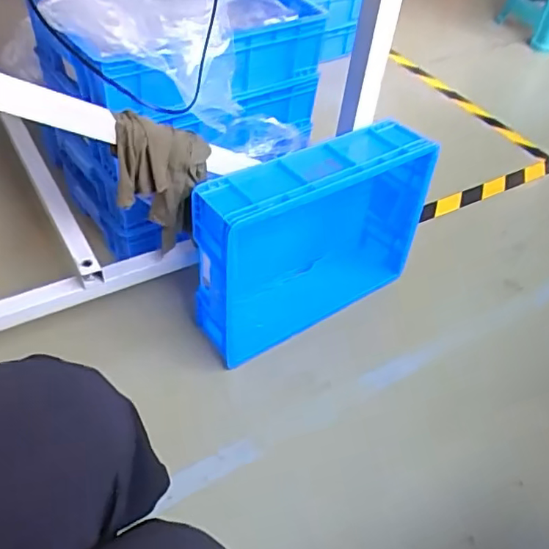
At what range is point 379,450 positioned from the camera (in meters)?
0.90

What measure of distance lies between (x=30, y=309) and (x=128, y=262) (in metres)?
0.16

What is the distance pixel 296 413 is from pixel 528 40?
1597 mm

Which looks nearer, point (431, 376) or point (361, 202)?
point (431, 376)

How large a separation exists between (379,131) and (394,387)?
1.376 ft

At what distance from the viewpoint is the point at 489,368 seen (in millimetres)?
977

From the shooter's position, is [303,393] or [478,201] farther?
[478,201]

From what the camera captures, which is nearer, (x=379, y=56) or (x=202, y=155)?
(x=202, y=155)

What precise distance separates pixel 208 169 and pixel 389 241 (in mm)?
400

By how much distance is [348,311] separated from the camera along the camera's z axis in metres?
1.01

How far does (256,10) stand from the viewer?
3.071 feet

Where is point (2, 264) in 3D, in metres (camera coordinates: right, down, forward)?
(-0.683, -0.025, 1.430)

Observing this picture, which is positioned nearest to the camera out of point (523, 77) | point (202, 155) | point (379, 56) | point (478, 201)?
point (202, 155)

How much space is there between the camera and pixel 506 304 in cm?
109.1

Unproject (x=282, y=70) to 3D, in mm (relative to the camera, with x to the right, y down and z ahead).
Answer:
(14, -335, 933)

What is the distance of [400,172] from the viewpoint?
94.7 cm

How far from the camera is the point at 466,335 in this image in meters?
1.02

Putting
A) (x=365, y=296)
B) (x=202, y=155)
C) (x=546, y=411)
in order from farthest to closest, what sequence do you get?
1. (x=365, y=296)
2. (x=546, y=411)
3. (x=202, y=155)

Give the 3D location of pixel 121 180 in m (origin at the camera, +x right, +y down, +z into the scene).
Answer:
(-0.201, -0.123, 0.748)

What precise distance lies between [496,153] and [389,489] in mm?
912

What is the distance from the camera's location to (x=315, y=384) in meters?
0.93

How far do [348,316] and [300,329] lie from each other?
0.291 ft

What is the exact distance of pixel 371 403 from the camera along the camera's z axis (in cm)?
92.1
